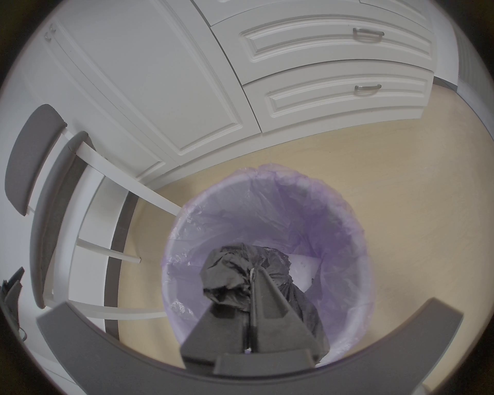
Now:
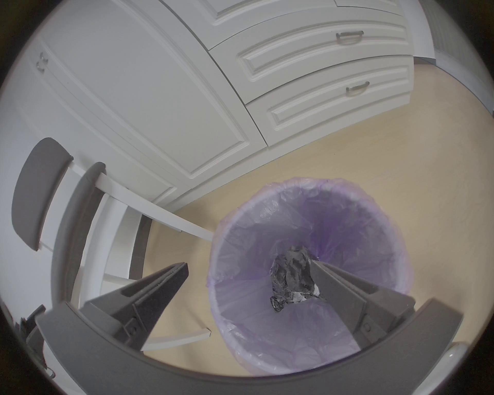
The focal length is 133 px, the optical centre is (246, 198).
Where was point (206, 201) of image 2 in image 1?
[193, 180]
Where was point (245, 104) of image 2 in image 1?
[243, 85]
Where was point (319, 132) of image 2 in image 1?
[318, 126]
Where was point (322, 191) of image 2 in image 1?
[298, 186]
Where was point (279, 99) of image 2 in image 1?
[280, 85]
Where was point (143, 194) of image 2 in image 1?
[132, 166]
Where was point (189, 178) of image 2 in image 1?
[178, 154]
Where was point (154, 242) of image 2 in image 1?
[138, 216]
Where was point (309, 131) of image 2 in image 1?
[307, 123]
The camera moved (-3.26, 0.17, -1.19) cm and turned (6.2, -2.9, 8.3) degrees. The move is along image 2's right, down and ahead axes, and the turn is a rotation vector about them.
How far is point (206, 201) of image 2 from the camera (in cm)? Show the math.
In image 1: (193, 180)
Lens distortion: small
Corrected for the turn = (193, 180) rotated by (-6.2, 2.9, -8.3) degrees = (200, 202)
Parallax in x = 200 − 206 = -6 px, too small to triangulate
Depth ≈ 65.7 cm
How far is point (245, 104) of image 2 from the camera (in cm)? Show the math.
In image 1: (243, 85)
Lens distortion: too large to triangulate
Depth ≈ 35.3 cm
